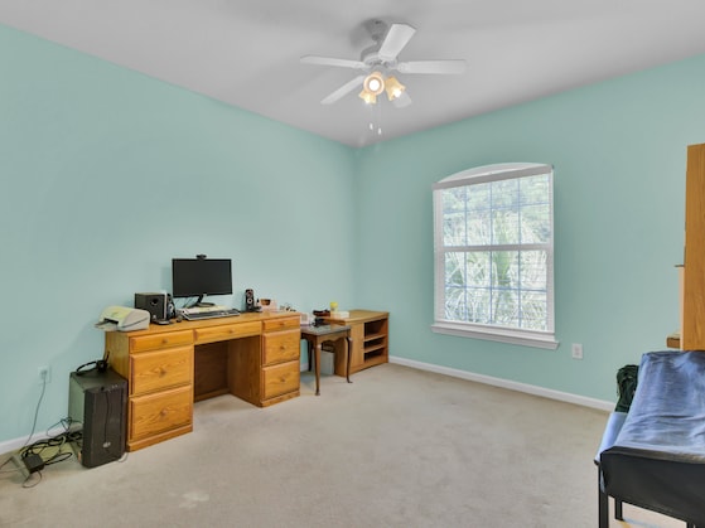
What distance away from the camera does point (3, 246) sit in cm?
232

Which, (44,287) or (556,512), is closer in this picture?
(556,512)

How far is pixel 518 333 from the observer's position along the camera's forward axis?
368 centimetres

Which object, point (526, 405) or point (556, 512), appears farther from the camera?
point (526, 405)

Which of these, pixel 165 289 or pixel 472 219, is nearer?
pixel 165 289

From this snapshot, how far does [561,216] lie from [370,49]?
224 centimetres

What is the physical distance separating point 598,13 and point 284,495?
329 cm

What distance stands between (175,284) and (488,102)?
325 centimetres

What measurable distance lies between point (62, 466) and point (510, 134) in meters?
4.37

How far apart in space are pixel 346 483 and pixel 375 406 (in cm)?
116

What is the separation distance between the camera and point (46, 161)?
98.2 inches

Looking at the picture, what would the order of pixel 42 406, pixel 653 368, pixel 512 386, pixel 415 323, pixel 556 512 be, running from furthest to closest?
pixel 415 323, pixel 512 386, pixel 42 406, pixel 556 512, pixel 653 368

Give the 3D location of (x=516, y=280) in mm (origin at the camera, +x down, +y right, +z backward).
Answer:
(161, 1613, -3770)

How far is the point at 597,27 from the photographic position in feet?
7.97

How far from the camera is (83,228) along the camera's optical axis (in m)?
2.66

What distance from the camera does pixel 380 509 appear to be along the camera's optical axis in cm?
188

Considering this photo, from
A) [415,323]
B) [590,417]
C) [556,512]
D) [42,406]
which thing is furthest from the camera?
[415,323]

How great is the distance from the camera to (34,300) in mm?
2447

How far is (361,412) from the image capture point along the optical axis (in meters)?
3.09

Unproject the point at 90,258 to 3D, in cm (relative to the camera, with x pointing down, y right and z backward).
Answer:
(-4, -192, -269)

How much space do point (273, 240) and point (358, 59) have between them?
1.95 metres

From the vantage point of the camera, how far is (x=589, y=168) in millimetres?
3275

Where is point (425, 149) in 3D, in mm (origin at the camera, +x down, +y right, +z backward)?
(-1313, 832, -4334)
